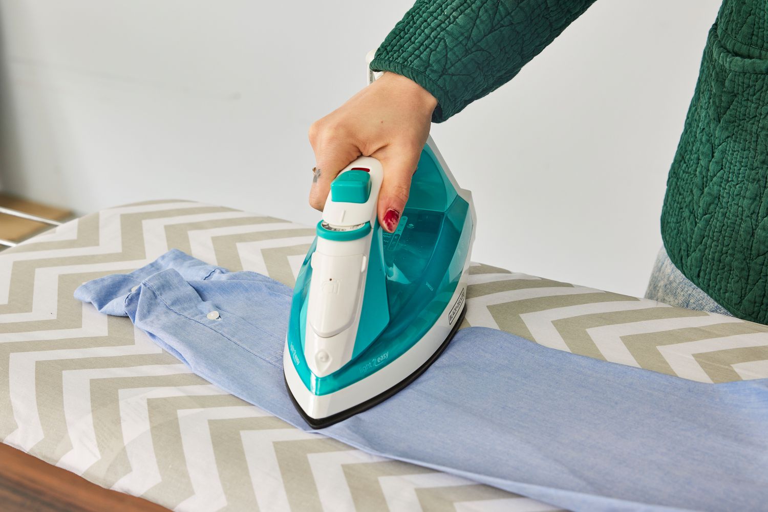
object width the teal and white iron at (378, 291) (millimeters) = 116
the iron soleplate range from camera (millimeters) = 719
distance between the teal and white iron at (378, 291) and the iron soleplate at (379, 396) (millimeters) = 73
